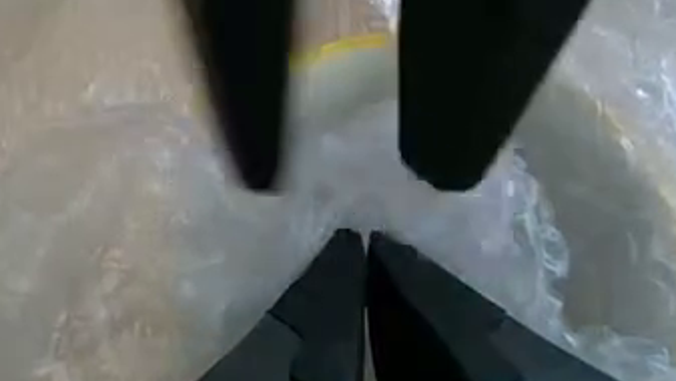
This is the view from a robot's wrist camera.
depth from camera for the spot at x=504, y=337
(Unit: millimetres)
About 70 millimetres
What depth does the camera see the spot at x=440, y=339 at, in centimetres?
About 6.9 centimetres
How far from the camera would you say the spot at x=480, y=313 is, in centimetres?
About 7.6 centimetres
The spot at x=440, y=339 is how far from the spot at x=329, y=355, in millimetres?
About 12 millimetres
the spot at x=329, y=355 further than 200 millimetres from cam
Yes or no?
No
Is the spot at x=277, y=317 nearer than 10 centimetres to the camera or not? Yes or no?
Yes
